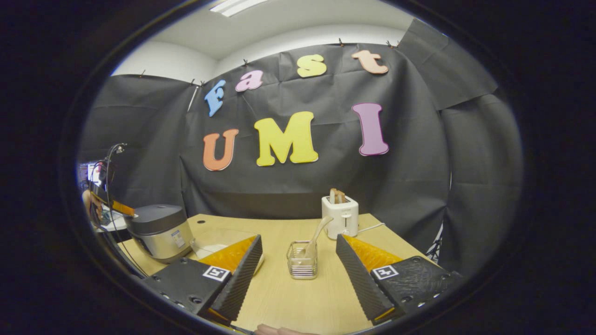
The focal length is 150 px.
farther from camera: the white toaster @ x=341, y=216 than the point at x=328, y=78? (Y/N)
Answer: N.
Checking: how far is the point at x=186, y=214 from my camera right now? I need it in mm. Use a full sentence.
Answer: Looking through the camera, the point at x=186, y=214 is about 1017 millimetres away.
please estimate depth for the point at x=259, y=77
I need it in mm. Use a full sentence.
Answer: The camera sees the point at x=259, y=77 at a depth of 872 millimetres.
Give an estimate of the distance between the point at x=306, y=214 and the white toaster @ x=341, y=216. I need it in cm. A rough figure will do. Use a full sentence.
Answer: A string stretched from the point at x=306, y=214 to the white toaster @ x=341, y=216 would measure 32 centimetres.
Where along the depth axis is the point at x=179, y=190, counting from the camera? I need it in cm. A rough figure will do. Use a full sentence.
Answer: The depth of the point at x=179, y=190 is 100 centimetres.
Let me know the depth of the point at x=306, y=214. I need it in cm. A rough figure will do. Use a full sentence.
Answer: The z-distance from the camera to the point at x=306, y=214 is 82 centimetres.
